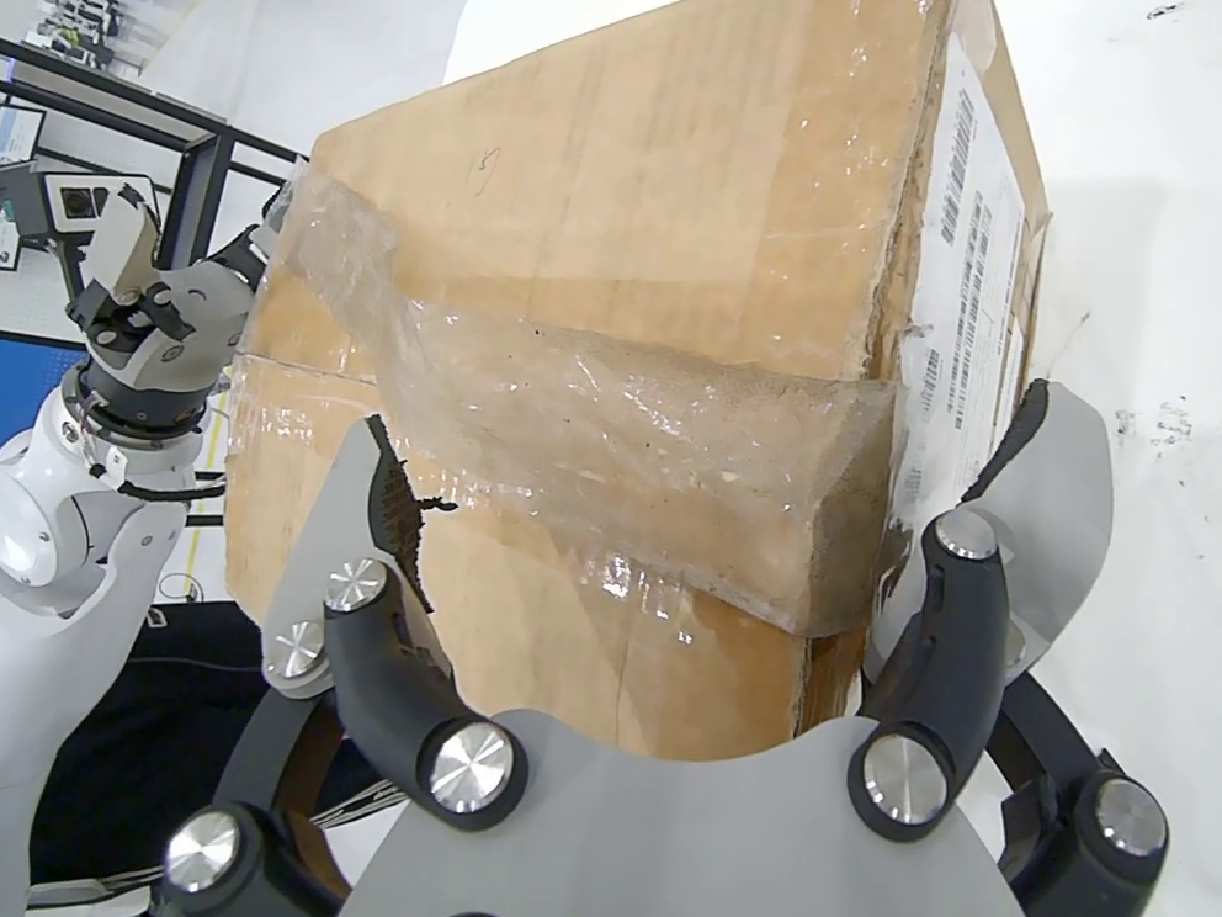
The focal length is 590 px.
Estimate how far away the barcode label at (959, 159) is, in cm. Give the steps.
True size: about 3.3 cm
Endpoints: (947, 243), (969, 95)
Apparent size = sqrt((969 - 947)^2 + (243 - 95)^2) = 150 px
Depth = focal length * true size / apparent size = 590 * 3.3 / 150 = 13.0 cm
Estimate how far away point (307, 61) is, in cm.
275.6
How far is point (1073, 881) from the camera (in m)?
0.06
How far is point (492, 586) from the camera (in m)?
0.16
